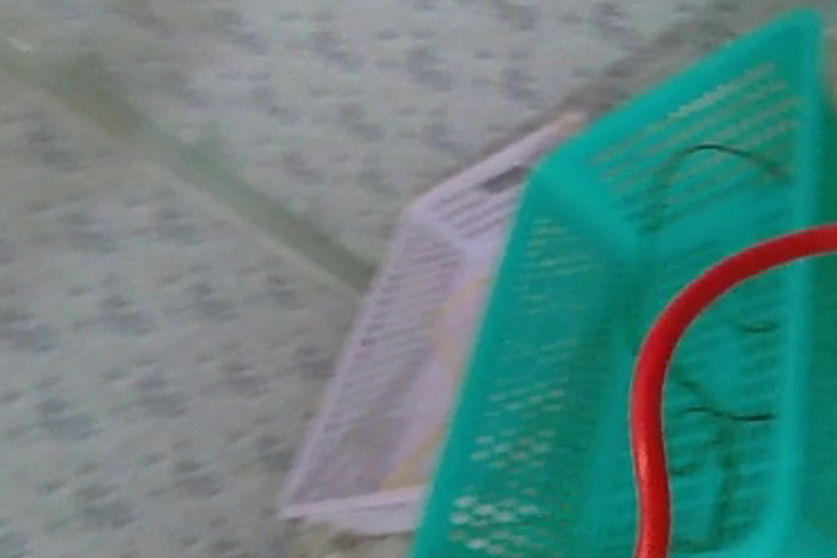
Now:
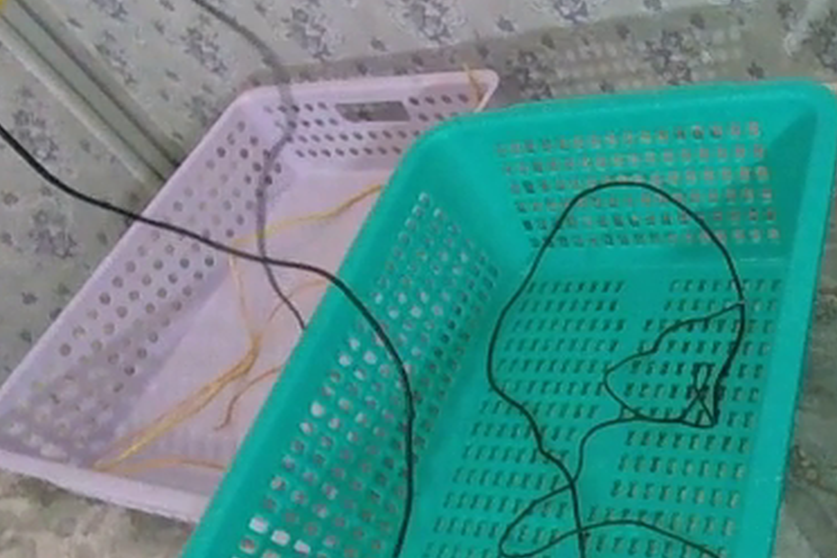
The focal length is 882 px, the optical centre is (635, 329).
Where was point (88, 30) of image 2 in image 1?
[298, 201]
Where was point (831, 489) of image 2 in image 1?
out of view
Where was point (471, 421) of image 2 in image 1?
[626, 384]
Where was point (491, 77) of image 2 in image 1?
[579, 116]
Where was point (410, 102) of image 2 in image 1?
[529, 161]
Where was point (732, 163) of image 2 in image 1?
[763, 100]
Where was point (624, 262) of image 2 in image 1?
[717, 220]
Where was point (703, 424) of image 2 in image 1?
hidden
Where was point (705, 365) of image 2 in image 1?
hidden
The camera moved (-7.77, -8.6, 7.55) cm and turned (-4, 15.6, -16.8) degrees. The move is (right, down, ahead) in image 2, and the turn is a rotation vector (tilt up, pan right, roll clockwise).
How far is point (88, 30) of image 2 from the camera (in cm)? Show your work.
Same point in image 1: (298, 201)
Lens distortion: small
Corrected for the turn = (298, 201) rotated by (4, -15.6, 16.8) degrees = (51, -35)
Parallax in y = -35 - 30 = -65 px
Pixels from centre = -35 - 329 = -364 px
Depth = (focal length * move down - pixels from centre * move ahead) / parallax = (882 * (-8.6) - (-364) * 7.55) / (-65) = (-7585.2 - (-2748.2)) / (-65) = -4837 / (-65) = 74.4 cm
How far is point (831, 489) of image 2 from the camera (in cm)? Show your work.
Same point in image 1: out of view, so can't triangulate
Depth ~ 42.3 cm
